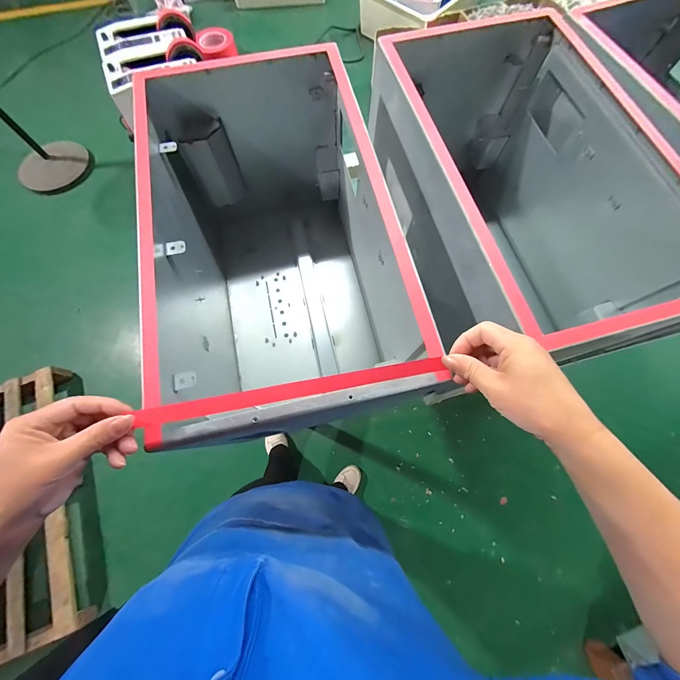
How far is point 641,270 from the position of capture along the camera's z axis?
444 millimetres

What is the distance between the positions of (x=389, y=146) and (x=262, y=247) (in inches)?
14.03

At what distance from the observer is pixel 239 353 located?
61.8cm

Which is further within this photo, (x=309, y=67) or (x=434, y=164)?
(x=309, y=67)

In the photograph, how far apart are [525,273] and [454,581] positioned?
1.131m

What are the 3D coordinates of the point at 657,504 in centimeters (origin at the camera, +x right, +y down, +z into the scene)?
(20.1, 10.4, 18.4)

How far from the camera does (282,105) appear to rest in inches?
20.54

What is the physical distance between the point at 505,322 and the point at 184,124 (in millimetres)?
609

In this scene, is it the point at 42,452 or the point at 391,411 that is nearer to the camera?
the point at 42,452

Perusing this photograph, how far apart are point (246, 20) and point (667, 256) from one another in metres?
1.449

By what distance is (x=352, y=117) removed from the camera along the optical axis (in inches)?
15.47

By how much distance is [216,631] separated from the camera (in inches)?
7.49

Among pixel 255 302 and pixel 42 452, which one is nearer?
pixel 42 452

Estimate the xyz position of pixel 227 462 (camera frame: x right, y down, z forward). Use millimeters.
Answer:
(-479, 520, 1233)

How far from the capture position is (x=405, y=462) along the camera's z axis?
123.2 cm

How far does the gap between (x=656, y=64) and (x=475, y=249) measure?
0.728m

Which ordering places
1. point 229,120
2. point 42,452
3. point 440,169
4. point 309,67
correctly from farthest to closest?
point 229,120, point 309,67, point 440,169, point 42,452

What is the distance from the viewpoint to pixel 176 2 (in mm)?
979

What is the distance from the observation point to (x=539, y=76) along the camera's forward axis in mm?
518

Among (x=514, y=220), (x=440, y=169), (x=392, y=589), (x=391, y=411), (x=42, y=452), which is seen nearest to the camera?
(x=42, y=452)

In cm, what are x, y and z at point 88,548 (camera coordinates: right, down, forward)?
(-101.3, 84.1, 117.0)

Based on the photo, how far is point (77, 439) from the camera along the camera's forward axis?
0.750 feet

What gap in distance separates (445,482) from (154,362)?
123.9cm
